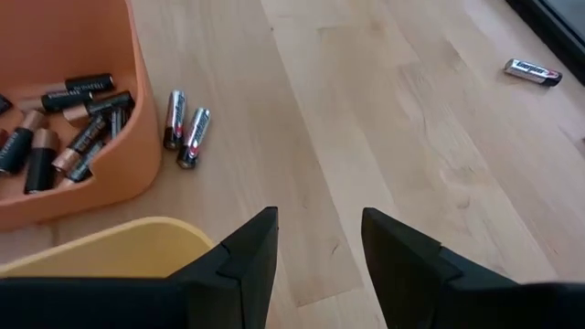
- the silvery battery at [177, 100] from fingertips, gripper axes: Left: 106 millimetres, then up: 21 millimetres, then forward: 146 millimetres
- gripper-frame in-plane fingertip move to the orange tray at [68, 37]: Left: 181 millimetres, then up: 68 millimetres
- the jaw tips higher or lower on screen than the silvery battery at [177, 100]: Lower
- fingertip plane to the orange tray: 142 millimetres
